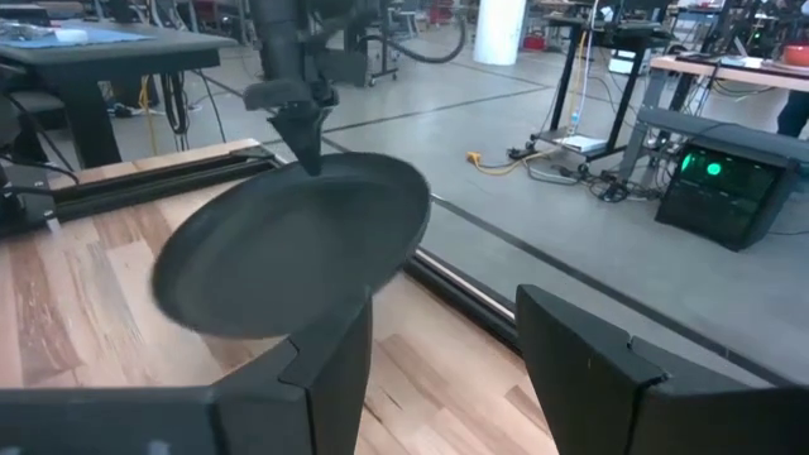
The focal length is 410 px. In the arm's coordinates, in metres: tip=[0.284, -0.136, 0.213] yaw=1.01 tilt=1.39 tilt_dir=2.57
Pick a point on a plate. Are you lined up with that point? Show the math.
Plate: pixel (297, 258)
Where the gripper would land, going straight down: below the image
Gap right in the image ≈ -0.099 m
Gap up in the image ≈ 0.233 m
Image right, in the arm's axes = (cos(yaw), sin(yaw)) = (cos(1.01), sin(1.01)) = (0.532, 0.847)
Image up, in the arm's axes = (-sin(yaw), cos(yaw)) = (-0.847, 0.532)
Move = gap right × image right + gap up × image up = -0.099 × (0.532, 0.847) + 0.233 × (-0.847, 0.532) = (-0.250, 0.040) m
New position = tip + move = (0.284, -0.136) + (-0.250, 0.040) = (0.034, -0.096) m
Distance to move = √((-0.250)² + 0.040²) = 0.253 m
Lined up (within 0.02 m)? 0.253 ≥ 0.02, so no
